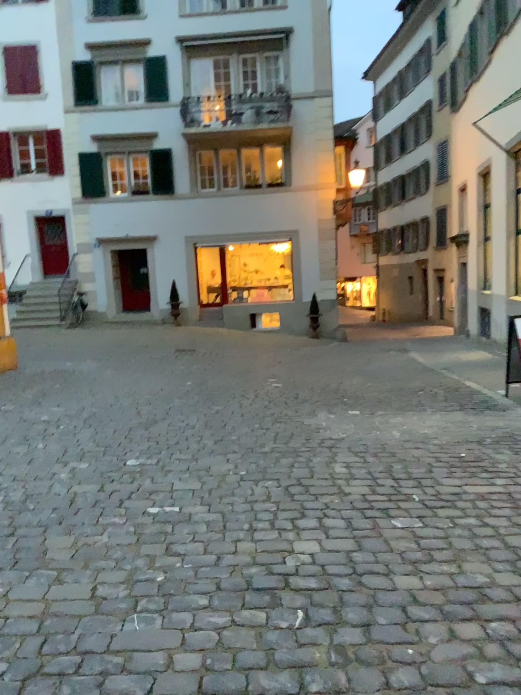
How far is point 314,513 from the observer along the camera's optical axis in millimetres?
3291

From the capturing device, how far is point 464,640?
212 centimetres

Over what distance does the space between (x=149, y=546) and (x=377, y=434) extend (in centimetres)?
262

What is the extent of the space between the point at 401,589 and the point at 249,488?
4.64ft

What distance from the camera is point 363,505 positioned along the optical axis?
341cm

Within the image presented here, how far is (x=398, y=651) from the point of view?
205cm

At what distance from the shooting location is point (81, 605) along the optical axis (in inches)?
91.9

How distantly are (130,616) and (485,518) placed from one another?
80.3 inches

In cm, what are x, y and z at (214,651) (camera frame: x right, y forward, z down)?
(-16, 205, 111)

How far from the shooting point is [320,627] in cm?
219

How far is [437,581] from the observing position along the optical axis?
2529 mm

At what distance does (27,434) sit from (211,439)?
5.08 feet

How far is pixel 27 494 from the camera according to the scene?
3.57 m

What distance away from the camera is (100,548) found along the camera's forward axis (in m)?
2.84

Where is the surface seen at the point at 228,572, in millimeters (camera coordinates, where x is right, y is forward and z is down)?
(-142, 2598, 1053)

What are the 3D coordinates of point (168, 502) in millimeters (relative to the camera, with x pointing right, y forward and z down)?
(-547, 3451, 975)
